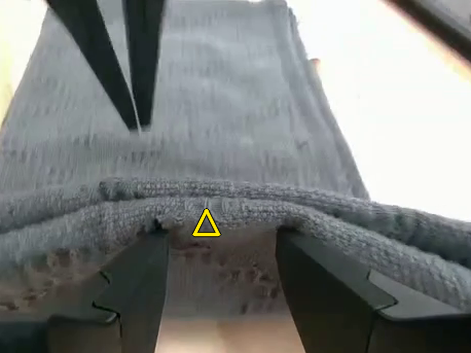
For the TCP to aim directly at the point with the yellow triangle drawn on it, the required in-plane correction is 0.7 centimetres to the left and 0.7 centimetres up.
